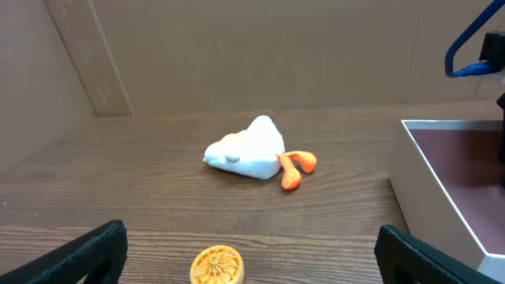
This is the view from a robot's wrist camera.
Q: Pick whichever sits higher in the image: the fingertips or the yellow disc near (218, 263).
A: The fingertips.
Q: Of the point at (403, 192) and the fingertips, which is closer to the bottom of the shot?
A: The fingertips.
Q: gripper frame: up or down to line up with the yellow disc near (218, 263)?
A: Down.
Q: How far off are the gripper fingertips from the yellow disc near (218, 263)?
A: 175 mm.
